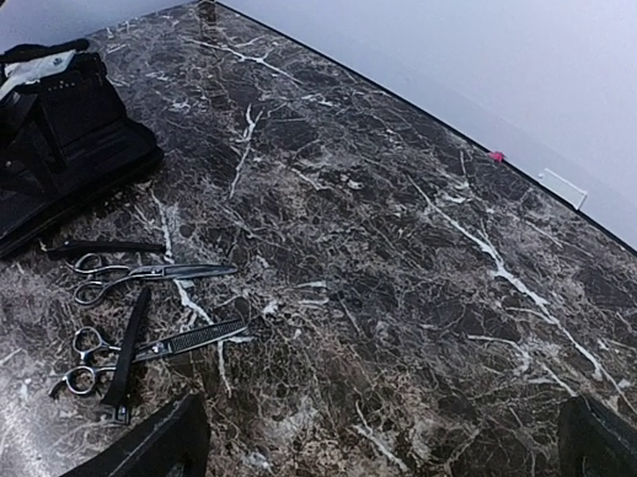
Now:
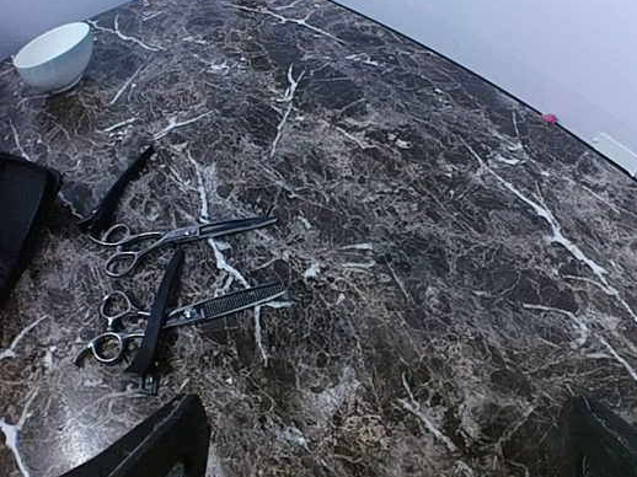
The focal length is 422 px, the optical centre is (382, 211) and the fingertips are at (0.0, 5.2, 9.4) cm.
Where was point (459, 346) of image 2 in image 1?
[408, 375]
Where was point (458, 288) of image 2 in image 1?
[406, 322]
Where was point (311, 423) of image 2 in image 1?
[274, 449]
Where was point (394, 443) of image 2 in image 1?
[350, 465]
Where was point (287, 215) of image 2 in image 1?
[246, 255]
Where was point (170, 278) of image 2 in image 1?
[138, 315]
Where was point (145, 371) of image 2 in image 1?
[118, 403]
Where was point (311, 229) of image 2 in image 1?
[269, 268]
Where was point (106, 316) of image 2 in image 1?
[78, 351]
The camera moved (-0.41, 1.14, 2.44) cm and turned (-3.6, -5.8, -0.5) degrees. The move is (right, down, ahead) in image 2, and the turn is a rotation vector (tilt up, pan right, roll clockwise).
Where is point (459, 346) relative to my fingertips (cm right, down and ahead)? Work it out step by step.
In image 1: (408, 375)
Lens distortion: too large to triangulate
Estimated depth ≈ 27.5 cm
Right of the camera ≈ 5.3 cm
Down from the camera ≈ 9.2 cm
From the fingertips = (right, down, depth) − fingertips = (5.3, 9.2, 27.5) − (0.0, 5.2, 9.4) = (5.3, 4.0, 18.1) cm
Between the fingers? no
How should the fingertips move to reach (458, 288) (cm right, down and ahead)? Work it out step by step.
In image 1: (406, 322)
Lens distortion: too large to triangulate
Estimated depth ≈ 30.6 cm
Right of the camera = (x − centre x) × depth / focal length = (458 − 382) × 30.6 / 422 = 5.5 cm
Down from the camera = (y − centre y) × depth / focal length = (288 − 211) × 30.6 / 422 = 5.6 cm
From the fingertips = (right, down, depth) − fingertips = (5.5, 5.6, 30.6) − (0.0, 5.2, 9.4) = (5.5, 0.4, 21.2) cm
Between the fingers? no
